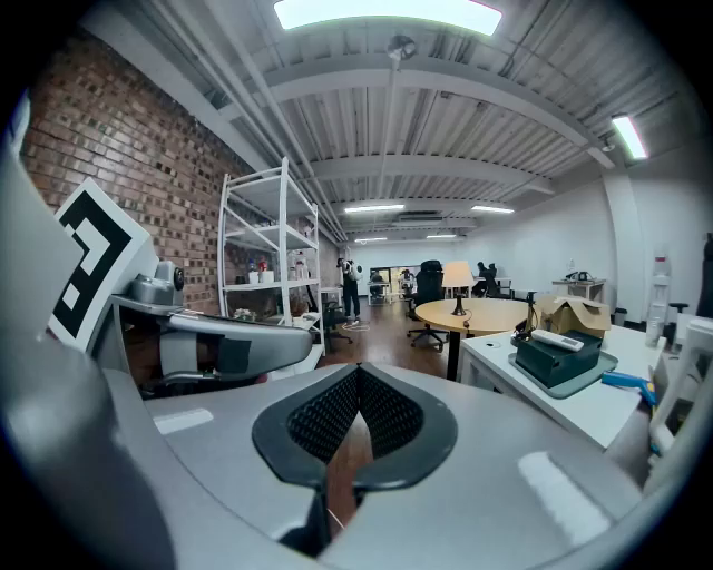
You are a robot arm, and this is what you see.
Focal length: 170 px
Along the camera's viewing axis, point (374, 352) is 2.2 meters out.
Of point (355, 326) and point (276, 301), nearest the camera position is point (276, 301).
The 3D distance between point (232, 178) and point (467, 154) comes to 3.5 meters.
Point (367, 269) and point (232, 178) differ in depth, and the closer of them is point (232, 178).
